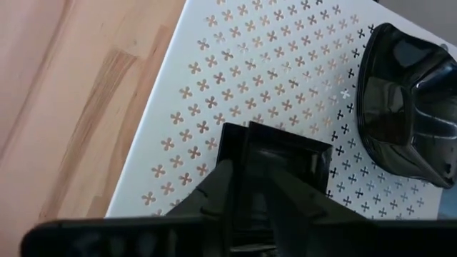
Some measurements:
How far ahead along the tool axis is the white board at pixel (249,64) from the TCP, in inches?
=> Around 2.2 in
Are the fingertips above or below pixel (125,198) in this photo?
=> Above
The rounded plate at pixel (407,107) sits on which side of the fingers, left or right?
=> Right
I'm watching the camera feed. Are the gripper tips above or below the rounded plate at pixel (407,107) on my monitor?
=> Below
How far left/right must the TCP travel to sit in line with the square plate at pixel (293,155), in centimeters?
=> Right by 2.4 cm
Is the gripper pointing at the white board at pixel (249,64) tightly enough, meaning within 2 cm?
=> No
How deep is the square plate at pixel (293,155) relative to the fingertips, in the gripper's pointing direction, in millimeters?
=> Around 19 mm
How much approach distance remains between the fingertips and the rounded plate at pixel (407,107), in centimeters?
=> Around 4.0 cm
